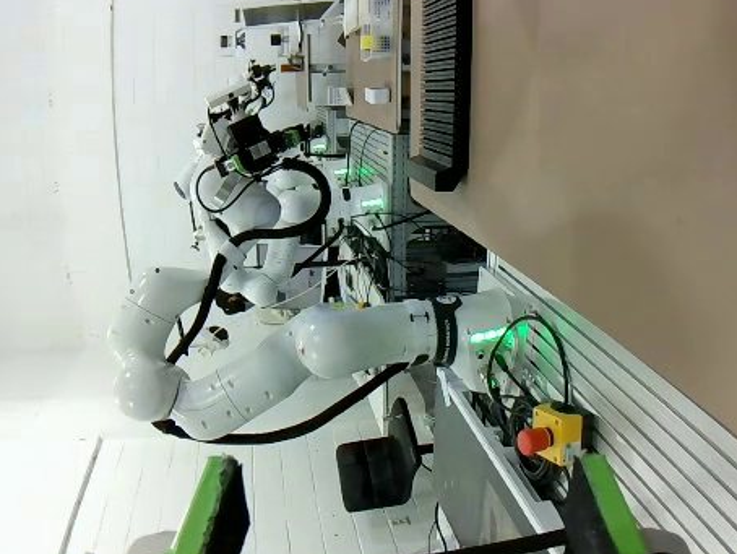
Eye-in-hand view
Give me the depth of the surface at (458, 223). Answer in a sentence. Along the camera's viewing axis, the surface at (458, 223) is 2.9 ft out.
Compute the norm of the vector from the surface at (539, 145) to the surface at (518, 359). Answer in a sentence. In the real scene, the surface at (539, 145) and the surface at (518, 359) are separated by 1.7 ft, point to point.
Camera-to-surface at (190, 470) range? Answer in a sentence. In this image, the depth of the surface at (190, 470) is roughly 12.4 ft.
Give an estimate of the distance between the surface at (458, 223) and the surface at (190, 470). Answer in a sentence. As the crow flies, the surface at (458, 223) to the surface at (190, 470) is 11.5 ft.
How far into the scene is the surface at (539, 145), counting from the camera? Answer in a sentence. The estimated depth of the surface at (539, 145) from the camera is 2.0 ft.
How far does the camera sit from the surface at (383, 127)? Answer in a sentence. In camera coordinates, the surface at (383, 127) has a depth of 6.9 ft.
